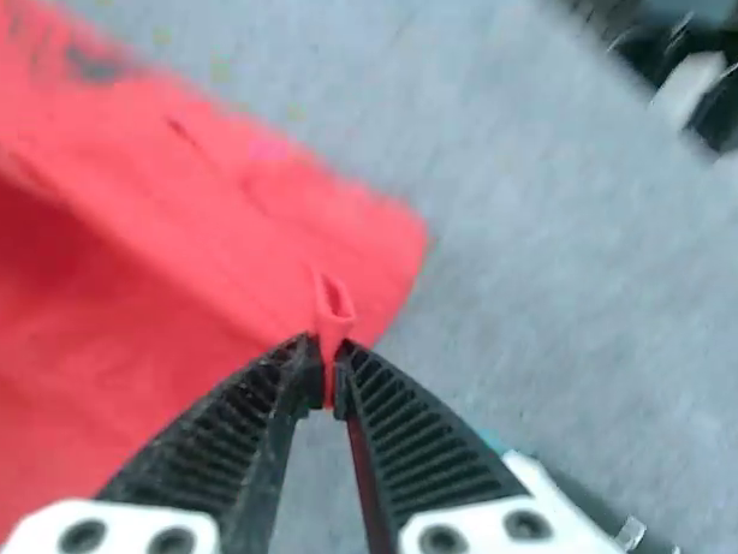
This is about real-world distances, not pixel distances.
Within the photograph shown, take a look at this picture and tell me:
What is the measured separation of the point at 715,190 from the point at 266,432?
38.4cm

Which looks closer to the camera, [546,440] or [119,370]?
[119,370]

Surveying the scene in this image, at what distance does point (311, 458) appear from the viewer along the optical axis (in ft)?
0.943

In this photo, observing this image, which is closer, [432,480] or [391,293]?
[432,480]

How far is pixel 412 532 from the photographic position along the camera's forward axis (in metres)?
0.073

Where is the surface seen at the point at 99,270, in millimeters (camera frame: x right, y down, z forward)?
(-118, -3, 236)

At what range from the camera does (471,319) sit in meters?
0.318

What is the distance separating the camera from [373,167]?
30.6 centimetres

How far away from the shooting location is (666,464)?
0.352m

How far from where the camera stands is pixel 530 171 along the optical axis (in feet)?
1.097

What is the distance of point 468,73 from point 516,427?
0.691ft

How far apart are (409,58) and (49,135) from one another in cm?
19.3

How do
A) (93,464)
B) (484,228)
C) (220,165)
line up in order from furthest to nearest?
(484,228)
(220,165)
(93,464)

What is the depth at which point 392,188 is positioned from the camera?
12.14 inches

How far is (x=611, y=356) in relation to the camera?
0.344m

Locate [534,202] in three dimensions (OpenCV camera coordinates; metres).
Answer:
(0.100, -0.045, 0.334)

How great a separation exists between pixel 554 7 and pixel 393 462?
0.342m

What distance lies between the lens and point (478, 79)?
0.327m

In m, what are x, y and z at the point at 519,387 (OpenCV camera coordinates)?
(0.089, 0.065, 0.325)

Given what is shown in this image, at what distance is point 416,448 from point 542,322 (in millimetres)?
256

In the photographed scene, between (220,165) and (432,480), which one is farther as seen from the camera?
(220,165)

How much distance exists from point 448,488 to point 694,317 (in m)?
0.343

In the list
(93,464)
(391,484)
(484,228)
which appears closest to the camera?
(391,484)
